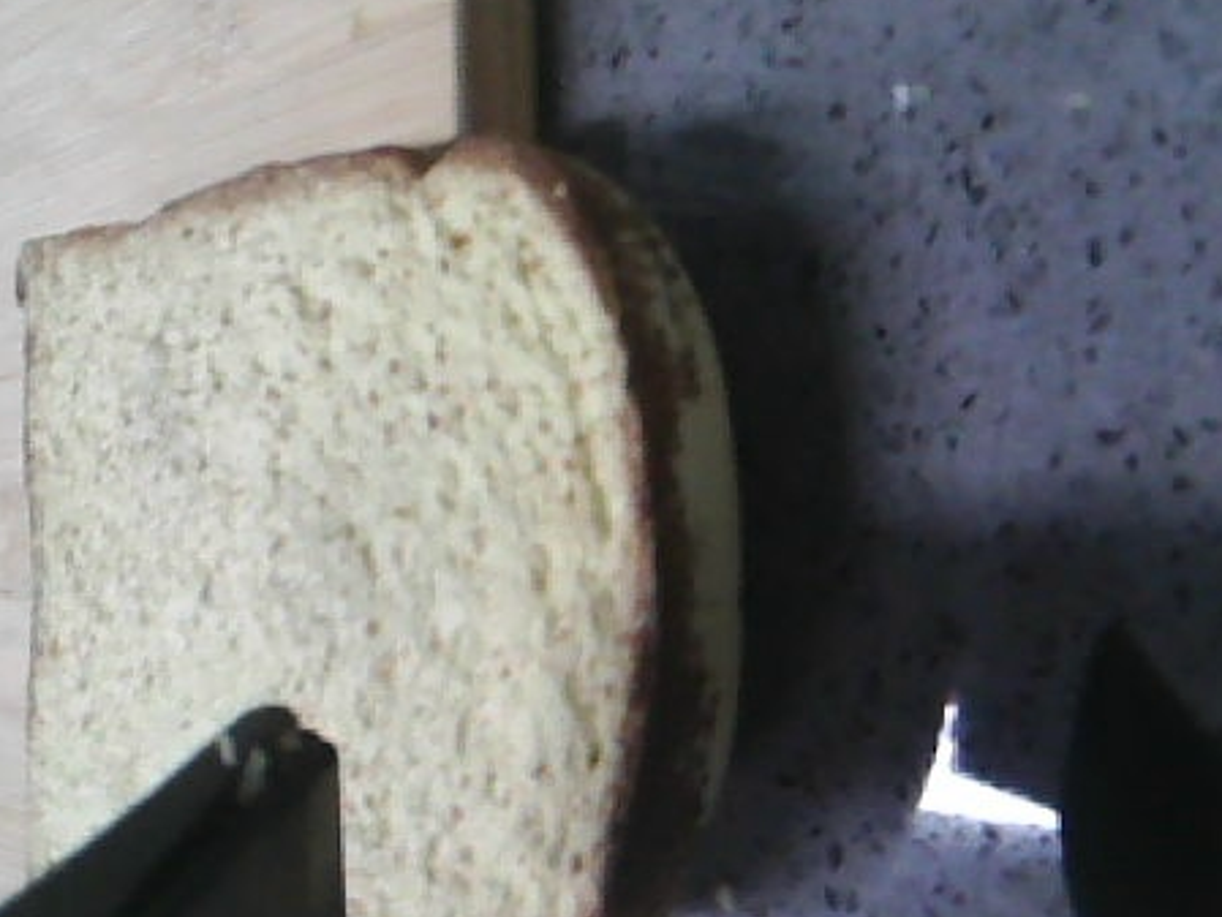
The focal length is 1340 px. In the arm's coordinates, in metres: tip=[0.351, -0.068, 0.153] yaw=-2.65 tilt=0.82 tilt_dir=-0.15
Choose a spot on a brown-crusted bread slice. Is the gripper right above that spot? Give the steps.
Brown-crusted bread slice: at (379, 458)
Spot straight below the gripper: (971, 734)
Error right in the image ≈ -0.062 m
Error up in the image ≈ 0.034 m
Image right, in the arm's axes = (cos(yaw), sin(yaw)) = (cos(-2.65), sin(-2.65)) = (-0.882, -0.472)
Image up, in the arm's axes = (-sin(yaw), cos(yaw)) = (0.472, -0.882)
Move = error right × image right + error up × image up = -0.062 × (-0.882, -0.472) + 0.034 × (0.472, -0.882) = (0.071, -0.001) m
Goal = tip + move = (0.351, -0.068) + (0.071, -0.001) = (0.422, -0.069) m
Length of the move = √(0.071² + (-0.001)²) = 0.071 m
Lined up (within 0.02 m)? 0.071 ≥ 0.02, so no
